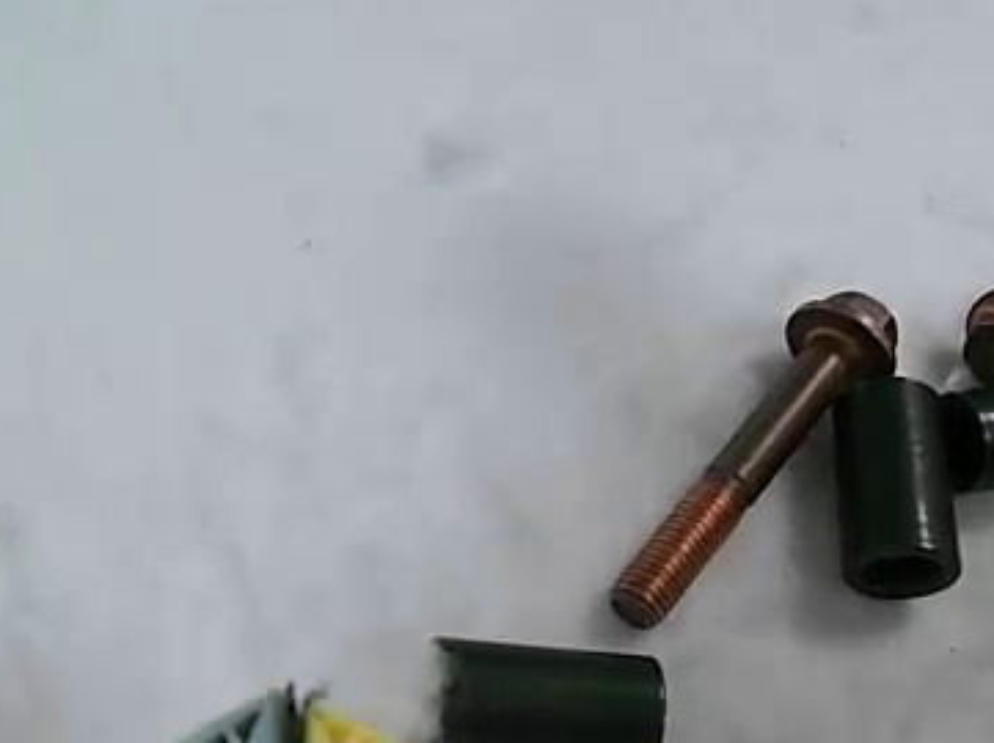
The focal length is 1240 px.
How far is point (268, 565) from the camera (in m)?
0.203
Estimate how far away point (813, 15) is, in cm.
27.7
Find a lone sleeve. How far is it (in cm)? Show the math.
Location: (552, 708)
Edge pixels: (437, 698), (665, 718)
Apparent span = √((665 − 437)² + (718 − 698)²) = 229 px
Actual span ≈ 3.3 cm
Distance = focal length × actual span / apparent span = 1240 × 3.3 / 229 = 17.9 cm
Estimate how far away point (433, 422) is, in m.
0.218
